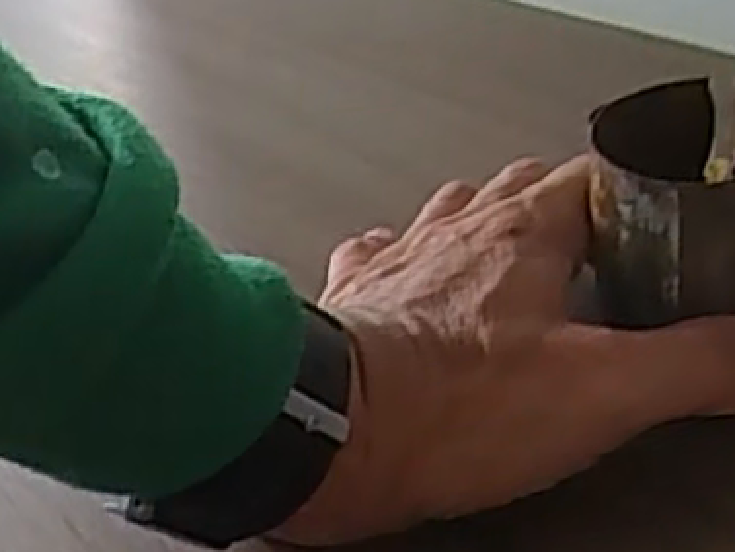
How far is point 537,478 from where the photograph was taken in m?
0.303

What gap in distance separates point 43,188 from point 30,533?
138 millimetres

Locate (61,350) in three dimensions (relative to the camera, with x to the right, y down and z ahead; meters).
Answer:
(-0.056, 0.014, 0.236)

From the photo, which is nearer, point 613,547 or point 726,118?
point 613,547

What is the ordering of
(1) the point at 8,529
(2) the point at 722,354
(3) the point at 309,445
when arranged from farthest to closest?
(1) the point at 8,529
(2) the point at 722,354
(3) the point at 309,445

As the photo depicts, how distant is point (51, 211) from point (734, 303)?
17.2 centimetres

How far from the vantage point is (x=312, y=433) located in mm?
279

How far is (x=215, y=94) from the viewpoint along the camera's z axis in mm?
616

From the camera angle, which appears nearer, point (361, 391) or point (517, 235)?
point (361, 391)

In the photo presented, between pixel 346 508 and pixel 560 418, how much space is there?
0.053m

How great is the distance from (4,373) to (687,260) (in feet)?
0.551

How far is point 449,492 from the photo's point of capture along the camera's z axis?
11.89 inches

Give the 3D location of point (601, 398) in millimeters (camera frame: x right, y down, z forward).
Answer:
(52, 27, 296)

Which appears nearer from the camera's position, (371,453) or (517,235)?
(371,453)

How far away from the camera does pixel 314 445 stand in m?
0.280

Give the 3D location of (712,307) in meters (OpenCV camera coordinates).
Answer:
(0.084, 0.008, 0.323)

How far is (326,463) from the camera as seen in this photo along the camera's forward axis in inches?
11.13

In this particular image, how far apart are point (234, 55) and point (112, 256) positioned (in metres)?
0.431

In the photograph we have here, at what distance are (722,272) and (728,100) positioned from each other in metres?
0.063

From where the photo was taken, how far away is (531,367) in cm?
30.0

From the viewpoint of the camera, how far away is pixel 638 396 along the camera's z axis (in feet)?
0.979

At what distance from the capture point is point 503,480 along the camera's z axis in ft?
0.990

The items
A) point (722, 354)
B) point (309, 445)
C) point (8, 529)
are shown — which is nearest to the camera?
point (309, 445)
